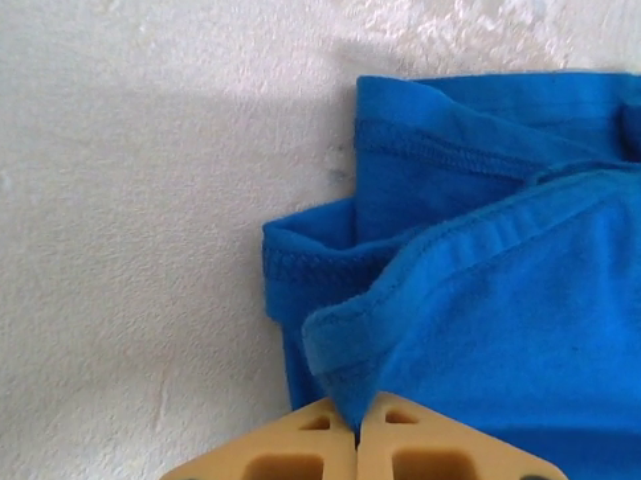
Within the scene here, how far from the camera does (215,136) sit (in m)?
0.119

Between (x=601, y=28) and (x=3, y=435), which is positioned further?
(x=601, y=28)

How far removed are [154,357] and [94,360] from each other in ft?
0.038

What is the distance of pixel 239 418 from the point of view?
121 mm

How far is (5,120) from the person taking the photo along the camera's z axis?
100 millimetres

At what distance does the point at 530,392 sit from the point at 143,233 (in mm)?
103

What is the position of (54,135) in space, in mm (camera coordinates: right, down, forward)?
(-52, -21, 104)

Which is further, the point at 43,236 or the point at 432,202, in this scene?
the point at 432,202

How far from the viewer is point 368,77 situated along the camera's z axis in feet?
0.436

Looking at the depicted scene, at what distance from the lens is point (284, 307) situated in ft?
0.391

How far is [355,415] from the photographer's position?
0.081 meters

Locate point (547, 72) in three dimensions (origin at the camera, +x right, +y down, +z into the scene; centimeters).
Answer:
(8.1, -6.0, 17.8)

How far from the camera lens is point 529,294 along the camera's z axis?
0.427 feet

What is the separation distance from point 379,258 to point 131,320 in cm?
5.5

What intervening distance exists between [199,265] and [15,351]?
38 mm

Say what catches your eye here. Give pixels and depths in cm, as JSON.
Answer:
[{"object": "blue cloth", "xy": [346, 386], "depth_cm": 8.3}]

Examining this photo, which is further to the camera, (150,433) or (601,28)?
(601,28)

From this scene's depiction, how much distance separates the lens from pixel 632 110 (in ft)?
0.606
